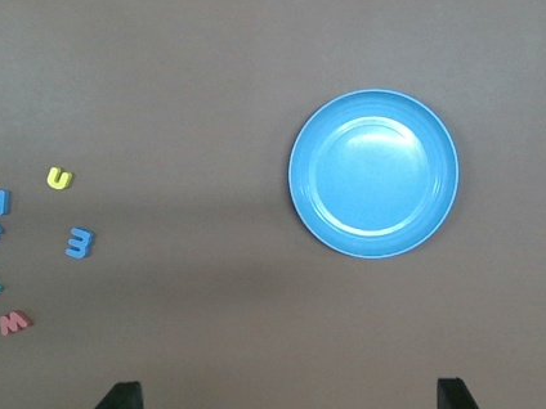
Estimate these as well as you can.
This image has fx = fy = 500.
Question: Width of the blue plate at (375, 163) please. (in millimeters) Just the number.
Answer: 198

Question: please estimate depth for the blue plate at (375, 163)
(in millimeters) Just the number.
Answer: 597

